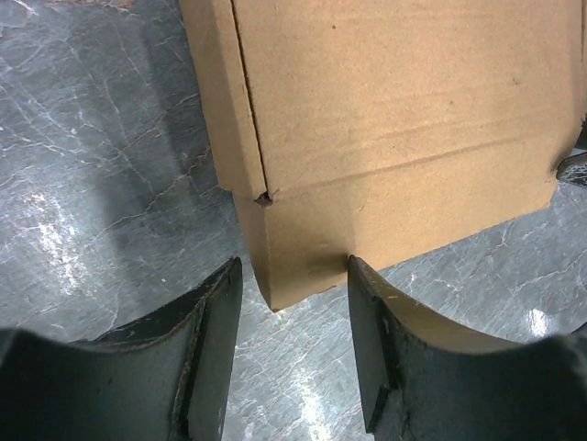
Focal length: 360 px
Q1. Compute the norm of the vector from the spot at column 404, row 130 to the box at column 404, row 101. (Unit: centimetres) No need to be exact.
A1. 1 cm

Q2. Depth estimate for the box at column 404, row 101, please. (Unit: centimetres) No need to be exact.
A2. 13 cm

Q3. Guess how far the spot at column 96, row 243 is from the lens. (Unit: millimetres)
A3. 144 mm

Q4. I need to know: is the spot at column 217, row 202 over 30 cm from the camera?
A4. no

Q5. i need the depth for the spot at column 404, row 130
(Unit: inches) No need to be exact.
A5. 5 in

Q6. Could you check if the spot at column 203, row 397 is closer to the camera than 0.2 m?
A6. yes

